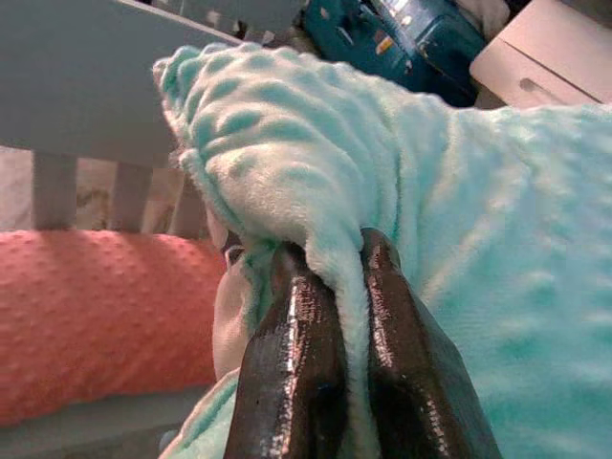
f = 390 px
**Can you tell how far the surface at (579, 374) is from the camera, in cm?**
Approx. 10.5 centimeters.

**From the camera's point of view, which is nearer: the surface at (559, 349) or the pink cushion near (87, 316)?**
The surface at (559, 349).

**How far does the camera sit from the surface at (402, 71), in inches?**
Approx. 34.1 inches.

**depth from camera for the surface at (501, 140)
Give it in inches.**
Approx. 6.5 inches.

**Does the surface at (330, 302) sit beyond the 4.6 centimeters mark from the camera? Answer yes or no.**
Yes.

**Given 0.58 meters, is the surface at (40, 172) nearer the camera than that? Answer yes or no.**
Yes.

